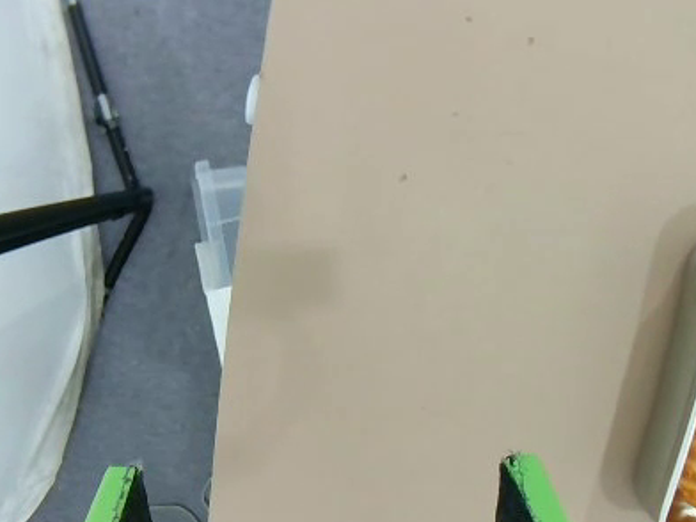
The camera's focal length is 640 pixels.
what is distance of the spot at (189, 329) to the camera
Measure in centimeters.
Around 120.8 centimeters.
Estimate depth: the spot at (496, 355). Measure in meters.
Around 0.328 meters.
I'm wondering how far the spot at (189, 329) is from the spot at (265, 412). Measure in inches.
Around 36.3 inches.
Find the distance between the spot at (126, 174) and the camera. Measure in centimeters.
Around 113.7 centimeters.
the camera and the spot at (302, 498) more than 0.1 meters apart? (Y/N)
Y.
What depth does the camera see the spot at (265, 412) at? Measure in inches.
Around 12.8 inches.
